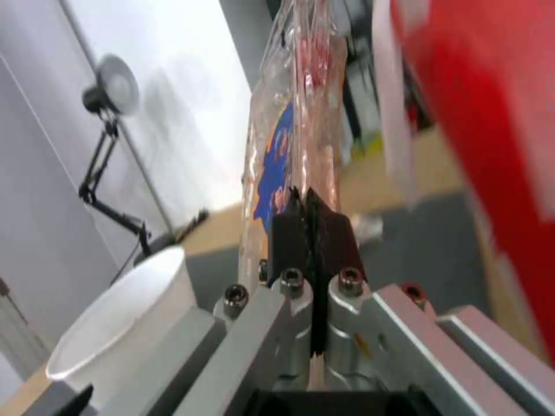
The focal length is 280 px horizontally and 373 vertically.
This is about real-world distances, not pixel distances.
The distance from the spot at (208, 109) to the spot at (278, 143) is 30 inches.
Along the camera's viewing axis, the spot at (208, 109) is 35 inches out.
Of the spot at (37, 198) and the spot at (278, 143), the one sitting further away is the spot at (37, 198).
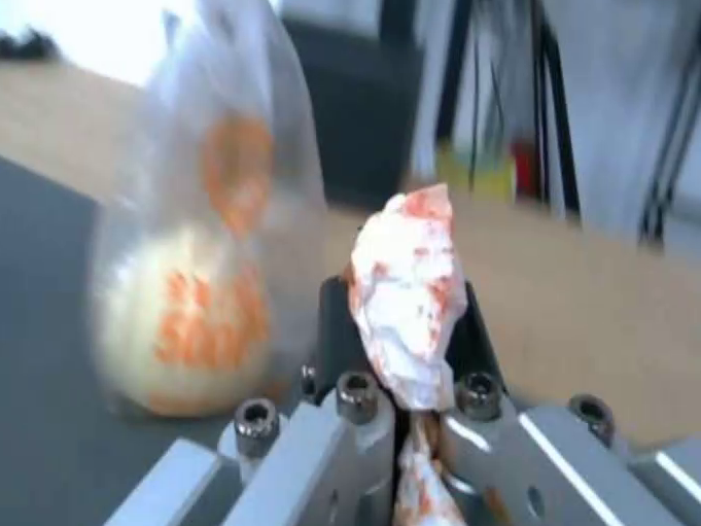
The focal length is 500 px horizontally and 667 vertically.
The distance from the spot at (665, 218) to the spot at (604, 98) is 21 inches.
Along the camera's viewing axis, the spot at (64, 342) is 9 inches out.
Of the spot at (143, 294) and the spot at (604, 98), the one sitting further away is the spot at (604, 98).
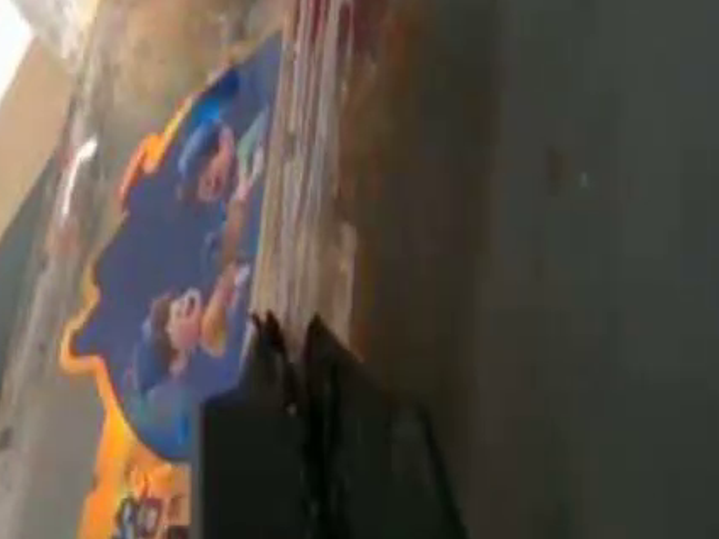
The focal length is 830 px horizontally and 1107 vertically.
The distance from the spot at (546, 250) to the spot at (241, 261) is 2 inches.
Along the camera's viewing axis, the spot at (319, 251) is 6 inches out.
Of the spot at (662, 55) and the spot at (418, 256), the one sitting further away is the spot at (418, 256).
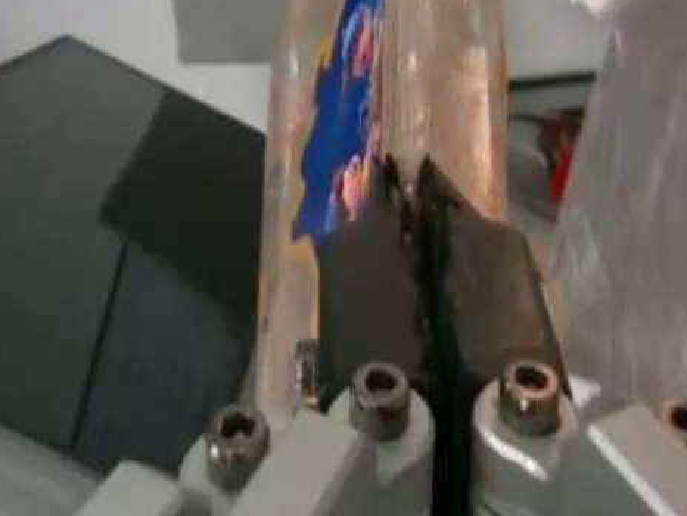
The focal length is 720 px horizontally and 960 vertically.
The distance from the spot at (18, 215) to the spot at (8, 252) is 3 inches.
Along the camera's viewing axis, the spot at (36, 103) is 44 inches out.
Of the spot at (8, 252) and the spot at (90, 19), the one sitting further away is the spot at (90, 19).
